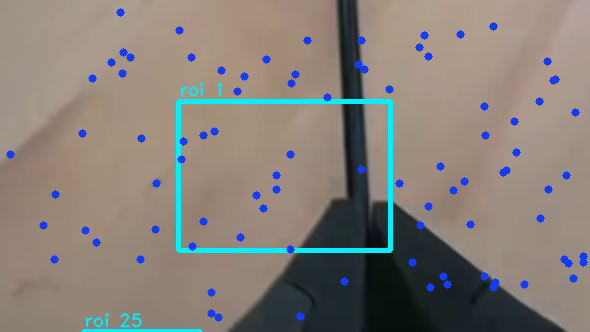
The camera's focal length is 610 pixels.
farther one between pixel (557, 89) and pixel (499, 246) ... pixel (557, 89)
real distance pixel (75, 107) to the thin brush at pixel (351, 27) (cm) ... 7.5
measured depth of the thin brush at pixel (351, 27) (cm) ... 16.7
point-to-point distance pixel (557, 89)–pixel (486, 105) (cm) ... 2.3
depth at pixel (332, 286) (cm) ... 7.3
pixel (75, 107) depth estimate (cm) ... 14.7
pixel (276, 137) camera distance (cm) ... 14.7
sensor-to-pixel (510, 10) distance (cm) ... 17.8
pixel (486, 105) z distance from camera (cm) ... 15.8
